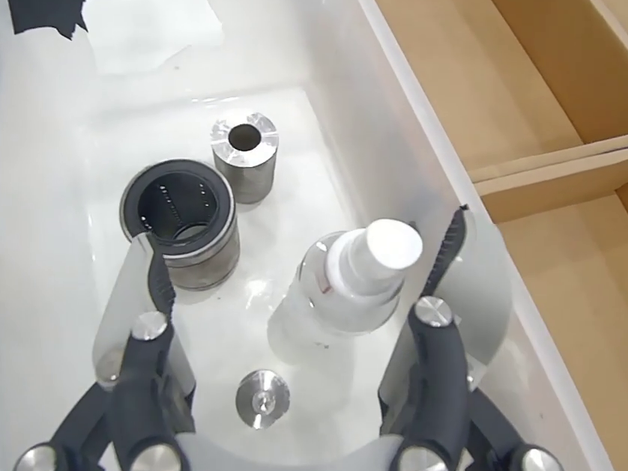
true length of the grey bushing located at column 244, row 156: 5.5 centimeters
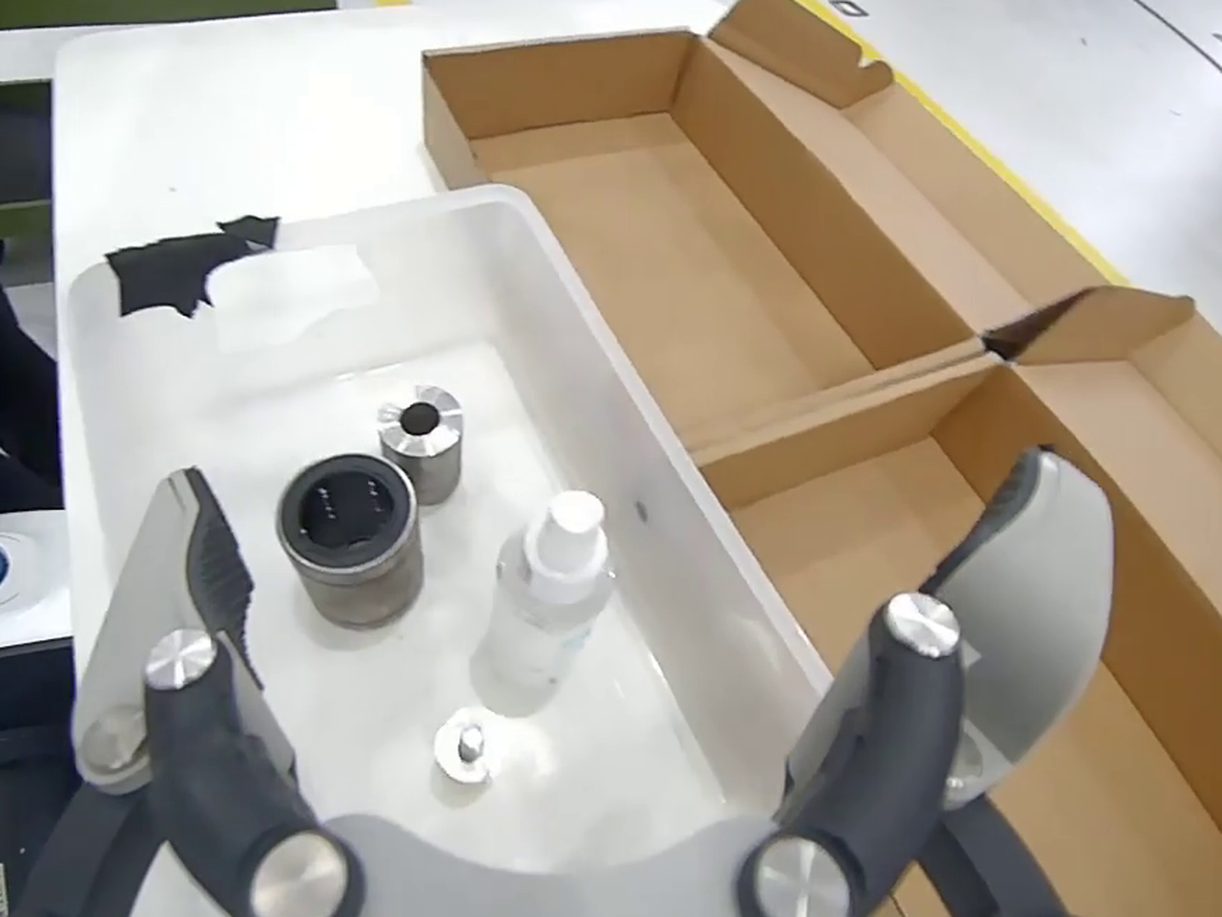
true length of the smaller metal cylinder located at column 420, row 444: 5.4 centimeters
